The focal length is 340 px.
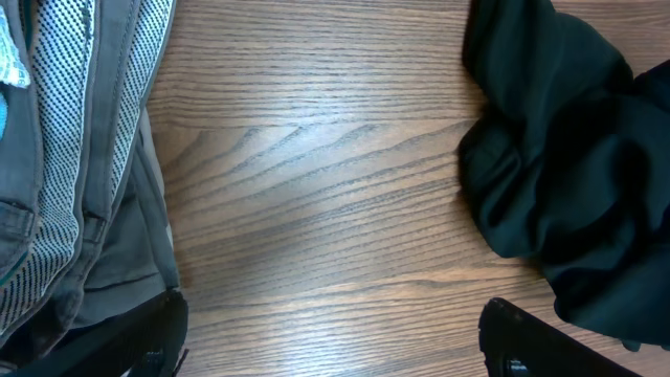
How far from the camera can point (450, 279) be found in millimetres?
283

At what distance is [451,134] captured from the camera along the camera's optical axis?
267mm

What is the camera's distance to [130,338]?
0.070m

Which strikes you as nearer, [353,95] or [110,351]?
[110,351]

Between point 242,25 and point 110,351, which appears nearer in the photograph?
point 110,351

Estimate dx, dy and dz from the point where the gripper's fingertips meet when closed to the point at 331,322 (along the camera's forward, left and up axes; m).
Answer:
(0.165, 0.003, -0.068)

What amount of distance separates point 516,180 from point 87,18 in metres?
0.261

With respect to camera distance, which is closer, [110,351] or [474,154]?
[110,351]

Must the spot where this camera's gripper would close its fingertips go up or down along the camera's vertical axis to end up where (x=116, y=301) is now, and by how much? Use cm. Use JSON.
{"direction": "down", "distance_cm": 2.2}

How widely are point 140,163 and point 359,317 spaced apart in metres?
0.189

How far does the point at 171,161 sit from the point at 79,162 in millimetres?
79

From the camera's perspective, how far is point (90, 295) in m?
0.162

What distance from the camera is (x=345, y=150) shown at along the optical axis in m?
0.247

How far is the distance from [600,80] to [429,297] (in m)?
0.214

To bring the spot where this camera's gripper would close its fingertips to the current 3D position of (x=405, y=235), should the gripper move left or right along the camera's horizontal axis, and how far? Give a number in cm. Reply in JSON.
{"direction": "right", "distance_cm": 5.5}

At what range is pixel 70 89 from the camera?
129 mm

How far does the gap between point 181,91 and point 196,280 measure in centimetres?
12.5

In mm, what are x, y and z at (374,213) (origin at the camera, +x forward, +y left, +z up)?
(258, -29, -18)

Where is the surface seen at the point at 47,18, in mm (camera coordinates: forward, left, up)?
(118, 101, 60)

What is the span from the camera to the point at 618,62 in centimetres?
26.5

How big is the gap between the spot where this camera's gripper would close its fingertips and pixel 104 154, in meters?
0.120

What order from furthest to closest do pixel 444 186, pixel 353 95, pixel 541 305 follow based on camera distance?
pixel 541 305 > pixel 444 186 > pixel 353 95

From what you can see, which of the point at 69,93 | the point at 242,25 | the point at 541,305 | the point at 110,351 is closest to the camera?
the point at 110,351

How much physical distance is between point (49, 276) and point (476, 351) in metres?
0.310

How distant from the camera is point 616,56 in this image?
26.3 centimetres

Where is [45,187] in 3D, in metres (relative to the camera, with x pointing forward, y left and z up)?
(0.142, 0.123, 0.001)

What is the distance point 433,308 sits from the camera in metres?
0.282
